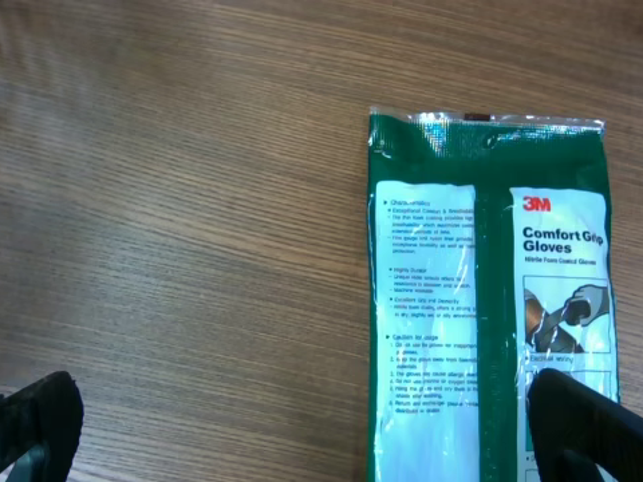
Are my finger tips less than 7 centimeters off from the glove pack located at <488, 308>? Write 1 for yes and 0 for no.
0

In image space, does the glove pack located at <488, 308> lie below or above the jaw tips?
above

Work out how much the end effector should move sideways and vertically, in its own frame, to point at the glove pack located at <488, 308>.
right 9.3 centimeters, then down 5.6 centimeters

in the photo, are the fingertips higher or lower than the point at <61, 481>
higher

